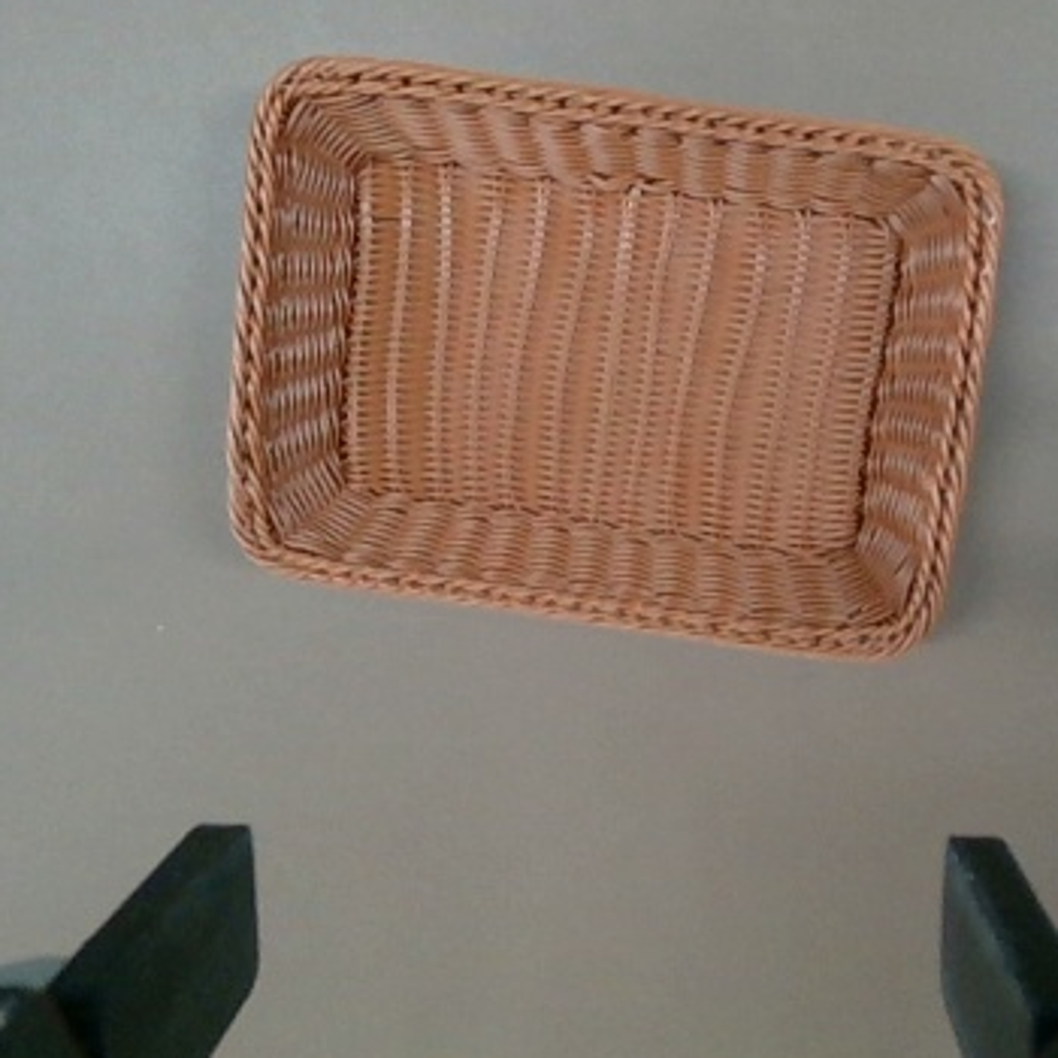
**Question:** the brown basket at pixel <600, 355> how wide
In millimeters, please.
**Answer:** About 245 mm.

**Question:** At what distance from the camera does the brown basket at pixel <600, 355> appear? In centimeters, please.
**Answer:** About 59.9 cm.

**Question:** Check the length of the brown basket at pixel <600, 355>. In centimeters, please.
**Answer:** About 34.3 cm.

